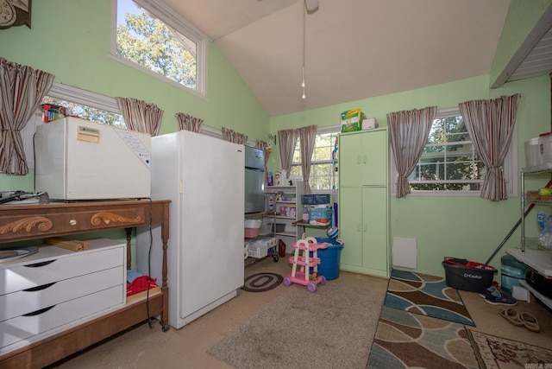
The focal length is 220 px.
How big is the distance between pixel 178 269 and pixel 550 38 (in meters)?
3.78

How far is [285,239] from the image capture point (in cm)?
412

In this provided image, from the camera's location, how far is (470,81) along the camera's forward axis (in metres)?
2.88

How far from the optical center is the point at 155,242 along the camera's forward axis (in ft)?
6.49

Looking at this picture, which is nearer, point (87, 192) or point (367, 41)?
point (87, 192)

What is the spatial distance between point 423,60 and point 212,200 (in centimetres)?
313

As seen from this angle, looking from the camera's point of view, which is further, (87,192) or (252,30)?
(252,30)

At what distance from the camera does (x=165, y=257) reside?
178 centimetres

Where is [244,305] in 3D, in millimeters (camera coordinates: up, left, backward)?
(-1211, 316, -2213)

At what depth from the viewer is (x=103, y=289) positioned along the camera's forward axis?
4.77ft

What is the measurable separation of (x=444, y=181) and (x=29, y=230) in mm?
4065

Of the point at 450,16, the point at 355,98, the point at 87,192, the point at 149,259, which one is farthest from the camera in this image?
the point at 355,98

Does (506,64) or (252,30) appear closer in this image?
(506,64)

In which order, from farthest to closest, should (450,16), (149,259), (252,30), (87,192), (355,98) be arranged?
(355,98)
(252,30)
(450,16)
(149,259)
(87,192)

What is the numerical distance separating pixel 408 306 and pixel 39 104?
3.72m

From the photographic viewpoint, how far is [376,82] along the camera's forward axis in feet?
10.6

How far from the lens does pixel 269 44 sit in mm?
3113

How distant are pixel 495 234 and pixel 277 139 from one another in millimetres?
3465

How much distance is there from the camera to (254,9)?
2.69 metres

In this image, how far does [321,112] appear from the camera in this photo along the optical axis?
3.92 meters

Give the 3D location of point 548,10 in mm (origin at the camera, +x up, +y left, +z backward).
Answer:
(1298, -2044, -1652)

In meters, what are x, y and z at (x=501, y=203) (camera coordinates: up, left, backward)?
(-0.23, -2.76, -2.71)

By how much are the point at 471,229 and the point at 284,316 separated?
2648 mm
